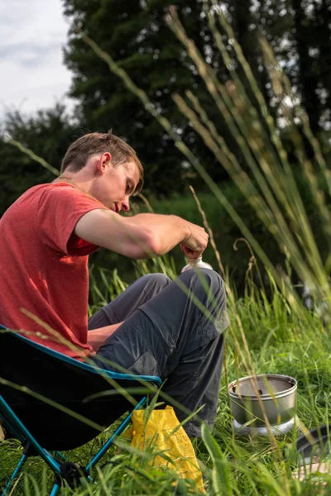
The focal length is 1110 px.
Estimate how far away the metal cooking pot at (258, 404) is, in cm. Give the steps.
Endpoints: (229, 404), (295, 404)
Physical size: about 20.7 cm
Size in the image = 295 - 229 = 66 px
Depth = focal length * physical size / size in the image = 1110 * 20.7 / 66 = 348.1 cm
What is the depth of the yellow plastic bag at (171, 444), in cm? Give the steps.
Endpoints: (157, 409), (203, 493)
Physical size: about 27.0 cm
Size in the image = sqrt((203 - 157)^2 + (493 - 409)^2) = 96 px
Depth = focal length * physical size / size in the image = 1110 * 27.0 / 96 = 312.2 cm
